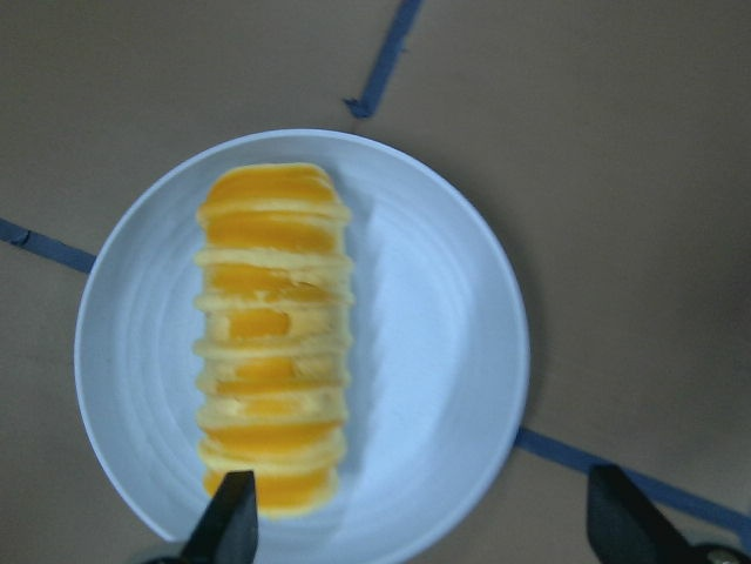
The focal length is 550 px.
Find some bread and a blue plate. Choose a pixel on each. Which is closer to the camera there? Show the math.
Bread: pixel (271, 340), depth ≈ 21.4 cm
Blue plate: pixel (464, 353), depth ≈ 25.0 cm
Comparison: 21.4 < 25.0
Closer: bread
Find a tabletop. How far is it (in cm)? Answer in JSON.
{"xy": [610, 152], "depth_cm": 25.1}
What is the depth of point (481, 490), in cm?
22.8
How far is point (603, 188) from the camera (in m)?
0.251
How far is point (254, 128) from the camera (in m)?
0.264
